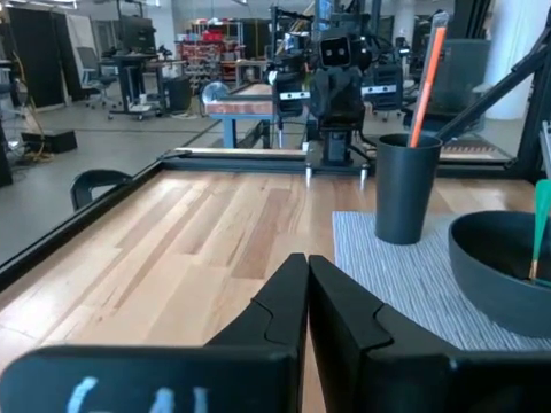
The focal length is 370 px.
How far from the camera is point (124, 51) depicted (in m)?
4.878

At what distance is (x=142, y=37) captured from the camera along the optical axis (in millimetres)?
4864

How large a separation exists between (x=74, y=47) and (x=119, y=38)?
2.259 feet

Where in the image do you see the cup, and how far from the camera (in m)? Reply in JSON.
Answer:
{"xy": [405, 189], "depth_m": 0.446}

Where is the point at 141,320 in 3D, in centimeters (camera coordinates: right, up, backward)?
(-12.8, -11.0, -35.5)

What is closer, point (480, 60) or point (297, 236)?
point (297, 236)

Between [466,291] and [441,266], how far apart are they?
0.352 feet

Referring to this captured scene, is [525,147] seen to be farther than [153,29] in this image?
No

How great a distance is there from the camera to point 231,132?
1851 mm

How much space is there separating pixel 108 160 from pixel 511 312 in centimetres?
406.7

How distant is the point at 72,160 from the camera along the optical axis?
3878 mm

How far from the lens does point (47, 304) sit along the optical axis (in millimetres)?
380

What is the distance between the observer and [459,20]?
3.812m

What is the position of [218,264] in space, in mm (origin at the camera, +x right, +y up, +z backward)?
(-68, -70, -447)

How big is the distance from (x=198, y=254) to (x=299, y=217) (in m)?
0.171

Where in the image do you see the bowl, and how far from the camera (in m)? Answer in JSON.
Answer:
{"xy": [546, 275], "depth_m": 0.360}

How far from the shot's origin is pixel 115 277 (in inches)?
16.71

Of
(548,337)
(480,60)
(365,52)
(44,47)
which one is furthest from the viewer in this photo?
(44,47)

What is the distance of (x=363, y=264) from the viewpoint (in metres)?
0.440

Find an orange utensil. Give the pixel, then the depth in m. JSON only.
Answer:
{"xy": [432, 69], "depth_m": 0.357}
